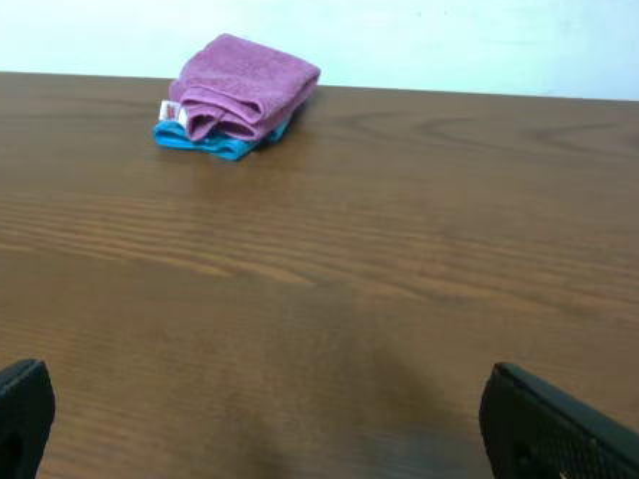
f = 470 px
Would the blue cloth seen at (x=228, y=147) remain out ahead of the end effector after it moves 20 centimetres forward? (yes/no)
Yes
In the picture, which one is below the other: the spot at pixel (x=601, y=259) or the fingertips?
The fingertips
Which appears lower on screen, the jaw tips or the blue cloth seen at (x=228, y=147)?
The jaw tips
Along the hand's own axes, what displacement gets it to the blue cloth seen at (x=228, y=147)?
Left by 3.4 centimetres / down by 6.7 centimetres / forward by 37.6 centimetres
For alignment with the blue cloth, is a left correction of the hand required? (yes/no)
Yes
